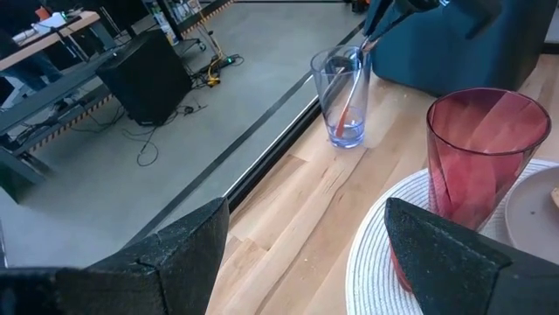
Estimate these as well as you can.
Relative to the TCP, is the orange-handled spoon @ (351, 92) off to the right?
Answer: yes
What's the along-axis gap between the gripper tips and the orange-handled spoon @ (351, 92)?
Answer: 0.322 metres
